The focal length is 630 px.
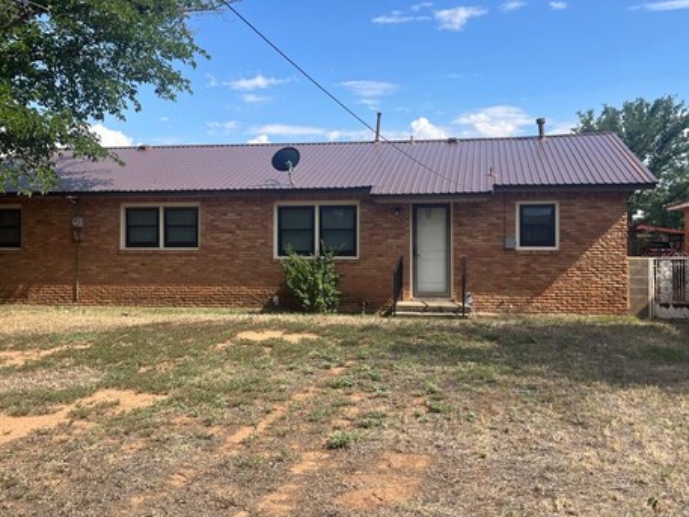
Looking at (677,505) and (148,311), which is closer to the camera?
(677,505)

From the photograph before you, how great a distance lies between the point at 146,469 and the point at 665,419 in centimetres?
419

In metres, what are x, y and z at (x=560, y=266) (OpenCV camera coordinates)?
(4.45, 0.15, 13.17)

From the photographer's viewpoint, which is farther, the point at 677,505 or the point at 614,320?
the point at 614,320

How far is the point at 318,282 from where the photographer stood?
43.9 feet

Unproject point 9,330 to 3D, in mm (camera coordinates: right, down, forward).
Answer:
(-5558, 1195, 10503)

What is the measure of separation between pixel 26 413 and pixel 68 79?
9.09 meters

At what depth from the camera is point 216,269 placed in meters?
14.4

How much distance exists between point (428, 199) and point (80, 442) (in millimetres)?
9500

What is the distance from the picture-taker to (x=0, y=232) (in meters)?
15.2

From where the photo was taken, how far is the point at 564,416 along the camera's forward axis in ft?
18.1

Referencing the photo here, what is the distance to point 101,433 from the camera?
5.07 metres

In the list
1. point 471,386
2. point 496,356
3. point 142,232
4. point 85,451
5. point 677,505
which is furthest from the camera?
point 142,232

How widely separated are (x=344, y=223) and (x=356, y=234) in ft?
1.22

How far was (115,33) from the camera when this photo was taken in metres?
11.9

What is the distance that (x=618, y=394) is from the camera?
632 centimetres

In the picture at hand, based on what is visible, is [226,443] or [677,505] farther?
[226,443]

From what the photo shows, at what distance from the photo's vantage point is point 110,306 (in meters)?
14.6

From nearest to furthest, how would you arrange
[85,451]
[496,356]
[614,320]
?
[85,451]
[496,356]
[614,320]

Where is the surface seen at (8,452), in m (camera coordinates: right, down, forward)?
(-2.46, 1.42, 4.66)

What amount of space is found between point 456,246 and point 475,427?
8.61 m

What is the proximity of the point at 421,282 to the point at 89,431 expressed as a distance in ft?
31.4

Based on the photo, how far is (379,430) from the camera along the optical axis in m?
5.18
